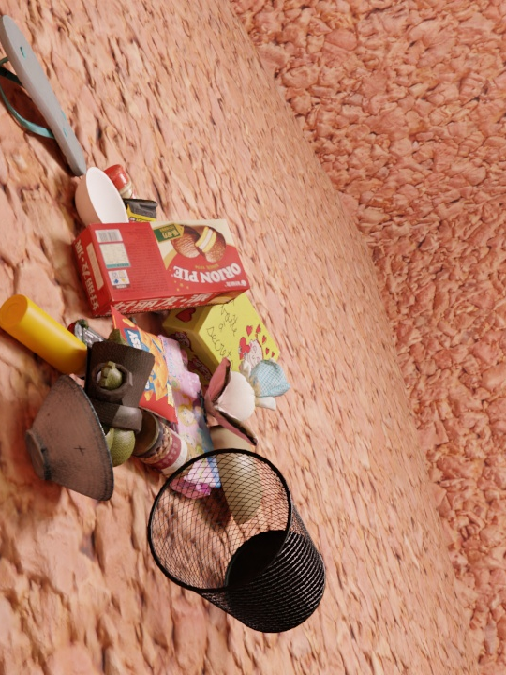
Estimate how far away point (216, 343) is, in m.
1.306
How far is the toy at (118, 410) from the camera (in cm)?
96.6
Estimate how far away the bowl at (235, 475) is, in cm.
127.2
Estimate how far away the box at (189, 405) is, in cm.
121.7
